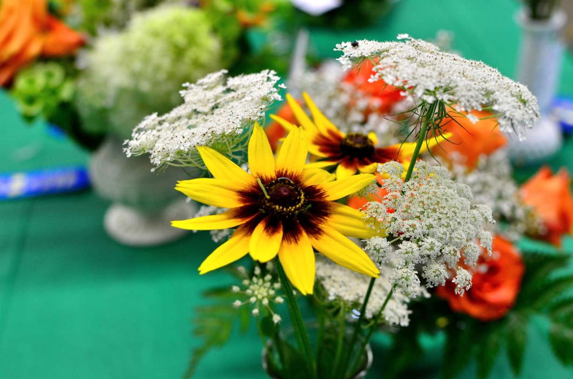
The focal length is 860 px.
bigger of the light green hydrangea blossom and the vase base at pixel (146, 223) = The light green hydrangea blossom.
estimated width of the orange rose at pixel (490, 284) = 56 mm.
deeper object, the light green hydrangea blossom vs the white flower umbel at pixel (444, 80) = The light green hydrangea blossom.
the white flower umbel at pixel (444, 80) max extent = 95 mm.
